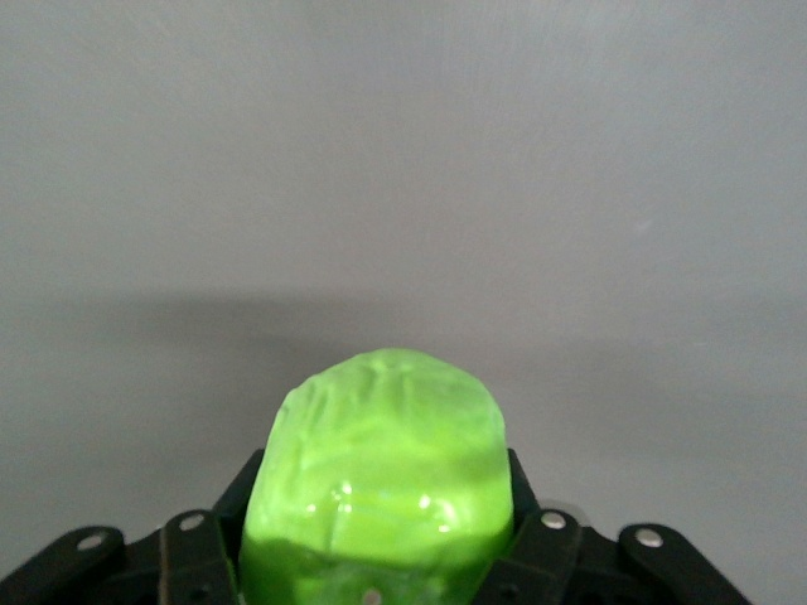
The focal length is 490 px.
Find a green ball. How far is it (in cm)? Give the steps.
Location: (382, 498)
Endpoints: (257, 477), (510, 477)
Size in the image = 510 - 257 = 253 px
Actual size: about 6.8 cm
Distance = focal length * actual size / size in the image = 490 * 6.8 / 253 = 13.2 cm
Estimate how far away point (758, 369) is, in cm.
31.0
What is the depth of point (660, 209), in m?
0.282
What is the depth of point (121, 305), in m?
0.303
